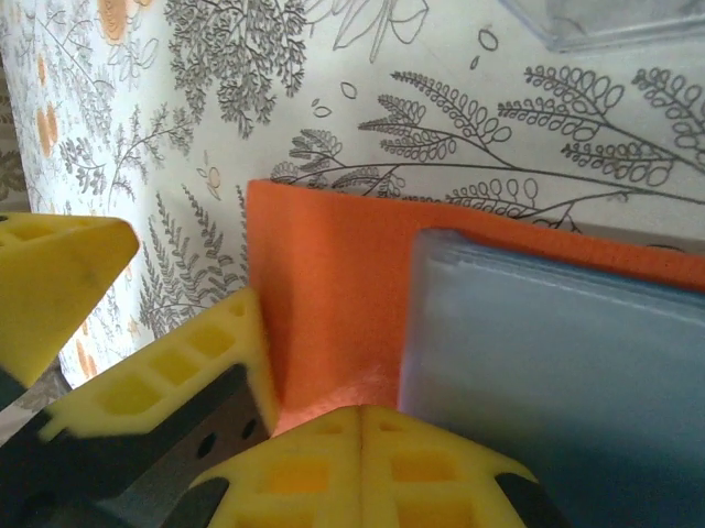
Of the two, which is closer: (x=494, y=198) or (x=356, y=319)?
(x=494, y=198)

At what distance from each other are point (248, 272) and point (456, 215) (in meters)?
0.085

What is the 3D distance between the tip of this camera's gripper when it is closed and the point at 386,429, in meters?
0.015

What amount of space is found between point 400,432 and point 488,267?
33mm

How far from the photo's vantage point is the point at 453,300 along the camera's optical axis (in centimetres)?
7.7

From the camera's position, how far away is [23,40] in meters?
0.342

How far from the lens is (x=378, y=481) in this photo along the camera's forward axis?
0.204 feet

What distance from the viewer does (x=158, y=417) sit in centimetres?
8.4

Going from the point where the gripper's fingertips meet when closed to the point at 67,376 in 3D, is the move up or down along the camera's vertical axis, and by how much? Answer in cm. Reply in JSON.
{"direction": "down", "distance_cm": 9.4}

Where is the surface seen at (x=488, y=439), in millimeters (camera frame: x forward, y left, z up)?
(75, -23, -31)

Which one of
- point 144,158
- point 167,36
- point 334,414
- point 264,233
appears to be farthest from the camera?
point 144,158

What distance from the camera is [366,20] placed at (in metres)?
0.090

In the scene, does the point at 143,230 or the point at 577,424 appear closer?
the point at 577,424

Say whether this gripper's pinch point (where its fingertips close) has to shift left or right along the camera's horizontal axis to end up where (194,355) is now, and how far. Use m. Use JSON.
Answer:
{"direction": "left", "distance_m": 0.039}

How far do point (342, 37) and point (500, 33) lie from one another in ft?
0.128

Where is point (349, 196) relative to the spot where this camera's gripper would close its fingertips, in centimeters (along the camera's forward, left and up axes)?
(0.5, 0.3, 5.1)

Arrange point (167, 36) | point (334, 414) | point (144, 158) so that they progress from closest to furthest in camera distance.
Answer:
point (334, 414)
point (167, 36)
point (144, 158)

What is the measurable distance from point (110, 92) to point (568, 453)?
9.60 inches

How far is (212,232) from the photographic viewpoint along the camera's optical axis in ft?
0.521

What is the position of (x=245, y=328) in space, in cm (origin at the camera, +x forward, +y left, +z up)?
(11.3, 2.9, -1.7)

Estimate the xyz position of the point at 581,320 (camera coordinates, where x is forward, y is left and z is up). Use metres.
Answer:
(0.062, -0.033, -0.008)

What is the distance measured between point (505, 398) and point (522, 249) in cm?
2.5

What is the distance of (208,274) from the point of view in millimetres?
167

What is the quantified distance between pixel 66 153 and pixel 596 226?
0.348m

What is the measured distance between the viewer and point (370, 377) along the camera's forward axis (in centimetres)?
9.9

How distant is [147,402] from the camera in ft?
0.284

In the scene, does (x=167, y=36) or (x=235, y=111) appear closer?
(x=235, y=111)
